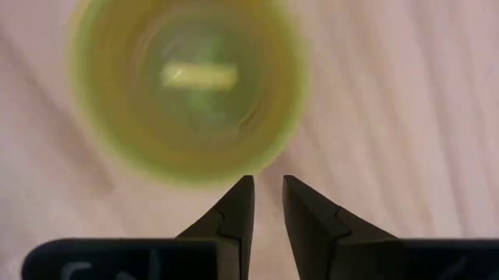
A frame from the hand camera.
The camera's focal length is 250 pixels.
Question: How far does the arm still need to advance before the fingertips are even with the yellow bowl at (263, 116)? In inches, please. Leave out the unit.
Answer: 4

